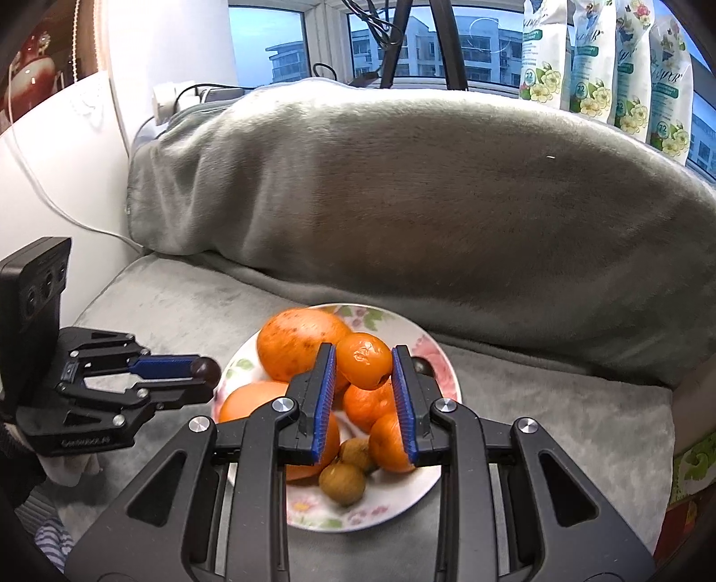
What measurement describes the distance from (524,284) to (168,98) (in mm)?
444

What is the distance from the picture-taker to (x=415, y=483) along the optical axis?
0.421 feet

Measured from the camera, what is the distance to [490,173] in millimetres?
139

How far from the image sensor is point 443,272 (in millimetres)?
203

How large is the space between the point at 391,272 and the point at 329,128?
0.12m

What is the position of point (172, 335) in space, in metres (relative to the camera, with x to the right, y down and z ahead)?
(-0.220, 0.061, 0.266)

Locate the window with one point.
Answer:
[286,49]

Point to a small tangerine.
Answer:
(363, 361)

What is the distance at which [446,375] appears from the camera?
179 millimetres

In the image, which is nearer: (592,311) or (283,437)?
(283,437)

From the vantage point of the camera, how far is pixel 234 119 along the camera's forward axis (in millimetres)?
202

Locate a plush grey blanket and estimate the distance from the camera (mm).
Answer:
(402,202), 175 mm

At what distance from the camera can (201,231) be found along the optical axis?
0.953 feet

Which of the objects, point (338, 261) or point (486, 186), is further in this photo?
point (338, 261)

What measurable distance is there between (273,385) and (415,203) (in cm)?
14.5

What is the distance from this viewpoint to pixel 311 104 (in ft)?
0.55

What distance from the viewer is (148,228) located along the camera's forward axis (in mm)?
351

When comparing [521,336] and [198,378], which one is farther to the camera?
[521,336]

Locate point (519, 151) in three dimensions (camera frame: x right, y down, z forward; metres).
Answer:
(0.089, -0.073, 0.123)

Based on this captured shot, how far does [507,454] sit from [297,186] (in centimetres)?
20.6
